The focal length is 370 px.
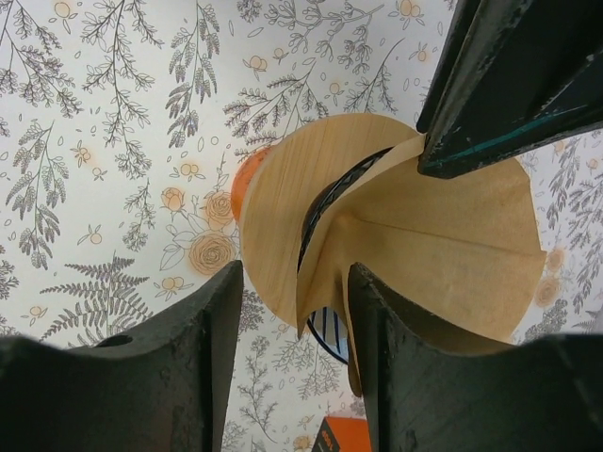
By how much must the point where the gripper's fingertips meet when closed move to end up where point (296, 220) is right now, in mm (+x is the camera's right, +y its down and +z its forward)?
(0, -21, 32)

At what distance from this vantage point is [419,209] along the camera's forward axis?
0.511 feet

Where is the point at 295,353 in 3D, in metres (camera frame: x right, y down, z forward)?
(-0.005, 0.126, 0.368)

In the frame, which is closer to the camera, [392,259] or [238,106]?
[392,259]

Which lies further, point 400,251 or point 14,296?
point 14,296

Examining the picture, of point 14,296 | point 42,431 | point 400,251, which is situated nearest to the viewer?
point 42,431

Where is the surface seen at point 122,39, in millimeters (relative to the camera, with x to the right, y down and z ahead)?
(-126, -133, 259)

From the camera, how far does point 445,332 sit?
0.08m

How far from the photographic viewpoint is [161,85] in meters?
0.27

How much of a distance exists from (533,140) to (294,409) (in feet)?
1.18

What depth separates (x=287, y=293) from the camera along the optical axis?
7.51 inches

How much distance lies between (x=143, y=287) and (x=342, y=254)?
0.672 ft

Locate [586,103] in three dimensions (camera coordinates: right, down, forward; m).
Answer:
(0.077, -0.033, 0.098)

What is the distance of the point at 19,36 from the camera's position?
0.792 ft

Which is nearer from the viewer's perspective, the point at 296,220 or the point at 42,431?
the point at 42,431

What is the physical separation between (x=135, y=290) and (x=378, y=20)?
0.31 m

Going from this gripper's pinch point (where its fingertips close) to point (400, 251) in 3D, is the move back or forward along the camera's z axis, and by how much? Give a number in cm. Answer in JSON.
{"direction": "forward", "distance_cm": 2.0}

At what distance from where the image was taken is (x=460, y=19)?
0.11 m

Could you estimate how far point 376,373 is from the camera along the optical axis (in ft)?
0.31

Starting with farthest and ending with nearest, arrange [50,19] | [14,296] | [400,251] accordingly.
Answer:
[14,296] > [50,19] > [400,251]

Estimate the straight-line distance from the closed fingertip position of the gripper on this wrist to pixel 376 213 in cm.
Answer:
4.6

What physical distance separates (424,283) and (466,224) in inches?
1.27

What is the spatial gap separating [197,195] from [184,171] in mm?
21

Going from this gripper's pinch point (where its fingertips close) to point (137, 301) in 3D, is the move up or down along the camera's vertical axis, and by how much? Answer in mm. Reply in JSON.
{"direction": "down", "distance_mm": 45}

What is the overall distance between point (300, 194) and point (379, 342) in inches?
3.90

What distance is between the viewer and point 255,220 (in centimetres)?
17.7

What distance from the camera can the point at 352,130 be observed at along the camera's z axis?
17.7 cm
